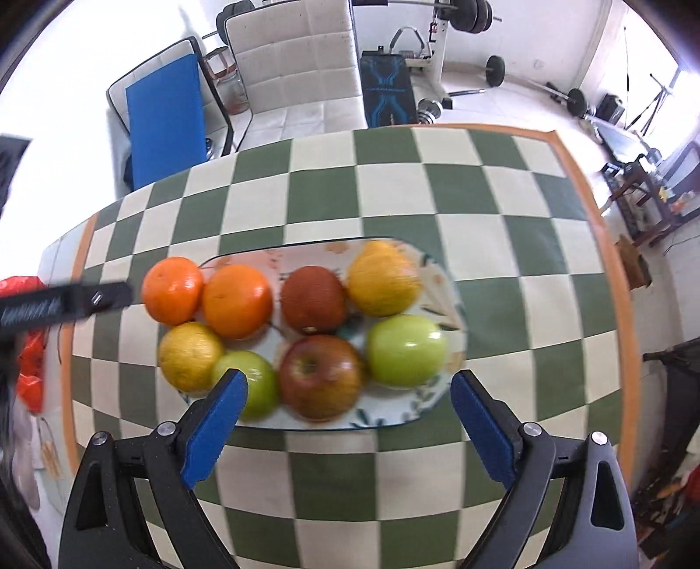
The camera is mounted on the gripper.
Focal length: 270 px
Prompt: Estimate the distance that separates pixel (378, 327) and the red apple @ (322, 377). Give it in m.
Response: 0.052

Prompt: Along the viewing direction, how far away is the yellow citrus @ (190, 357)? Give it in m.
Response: 0.177

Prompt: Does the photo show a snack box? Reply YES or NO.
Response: NO.

